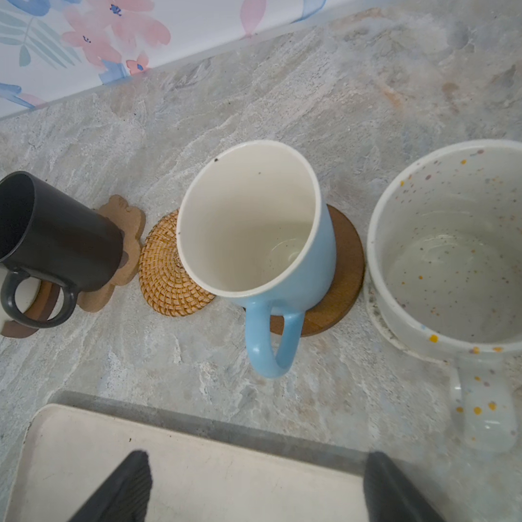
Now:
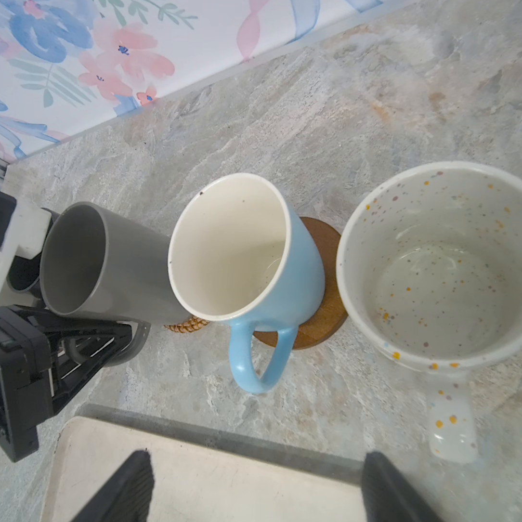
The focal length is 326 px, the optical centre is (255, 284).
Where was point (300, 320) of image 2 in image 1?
[308, 306]
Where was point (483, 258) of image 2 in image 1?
[497, 249]
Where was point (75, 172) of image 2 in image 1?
[53, 140]
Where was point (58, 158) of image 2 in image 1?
[33, 124]
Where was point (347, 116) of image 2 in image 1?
[357, 100]
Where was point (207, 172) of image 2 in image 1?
[204, 149]
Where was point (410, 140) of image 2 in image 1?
[421, 128]
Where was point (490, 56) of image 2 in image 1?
[505, 50]
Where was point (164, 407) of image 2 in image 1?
[151, 395]
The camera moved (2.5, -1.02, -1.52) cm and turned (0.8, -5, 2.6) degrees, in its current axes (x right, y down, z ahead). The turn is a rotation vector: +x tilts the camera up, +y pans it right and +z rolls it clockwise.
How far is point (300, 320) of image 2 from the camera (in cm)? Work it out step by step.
In image 1: (308, 306)
Lens distortion: small
Without the rotation = (308, 306) rotated by (-0.8, 5, -2.6) degrees = (339, 308)
Shift in x = 339 - 300 = 39 px
Pixels from centre = 339 - 255 = 84 px
Depth = (focal length * move right - pixels from centre * move ahead) / shift = (326 * 2.5 - 84 * (-1.52)) / 39 = (815 - (-127.68)) / 39 = 942.68 / 39 = 24.2 cm
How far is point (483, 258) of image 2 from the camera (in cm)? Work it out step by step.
In image 1: (497, 249)
Lens distortion: small
Without the rotation = (497, 249) rotated by (-0.8, 5, -2.6) degrees = (542, 239)
Shift in x = 542 - 483 = 59 px
Pixels from centre = 542 - 255 = 287 px
Depth = (focal length * move right - pixels from centre * move ahead) / shift = (326 * 2.5 - 287 * (-1.52)) / 59 = (815 - (-436.24)) / 59 = 1251.24 / 59 = 21.2 cm
